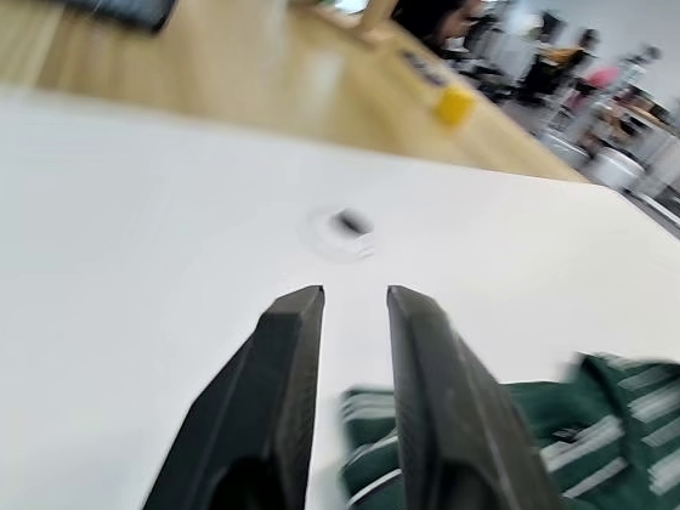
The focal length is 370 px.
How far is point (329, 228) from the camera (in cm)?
25.1
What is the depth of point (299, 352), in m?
0.070
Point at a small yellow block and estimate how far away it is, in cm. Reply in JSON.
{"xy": [454, 108], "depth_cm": 58.5}
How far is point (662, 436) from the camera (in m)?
0.228
